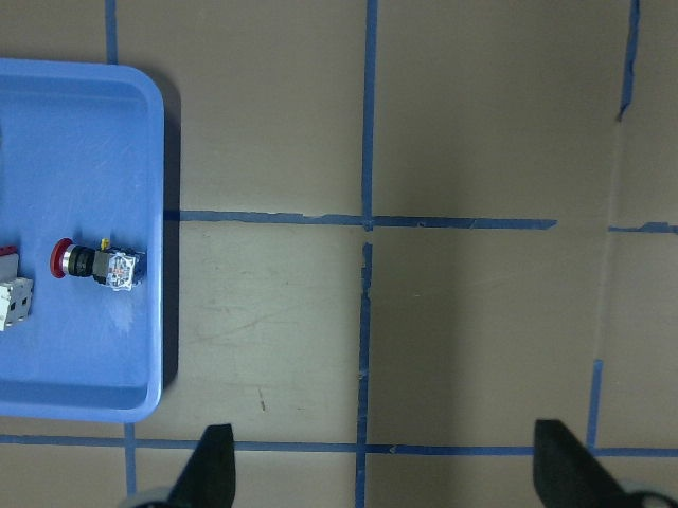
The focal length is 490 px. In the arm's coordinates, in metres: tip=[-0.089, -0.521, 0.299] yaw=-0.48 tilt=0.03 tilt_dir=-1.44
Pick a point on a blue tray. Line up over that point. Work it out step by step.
Blue tray: at (81, 124)
Where the gripper would land: (351, 269)
Gap right in the picture ≈ -0.251 m
Gap up in the picture ≈ 0.142 m
Picture right, in the arm's axes = (cos(yaw), sin(yaw)) = (cos(-0.48), sin(-0.48)) = (0.887, -0.462)
Picture up, in the arm's axes = (-sin(yaw), cos(yaw)) = (0.462, 0.887)
Move = gap right × picture right + gap up × picture up = -0.251 × (0.887, -0.462) + 0.142 × (0.462, 0.887) = (-0.157, 0.242) m
Target = tip + move = (-0.089, -0.521) + (-0.157, 0.242) = (-0.246, -0.279) m
Length of the move = √((-0.157)² + 0.242²) = 0.288 m
Lined up before moving (within 0.02 m)? 0.288 ≥ 0.02, so no
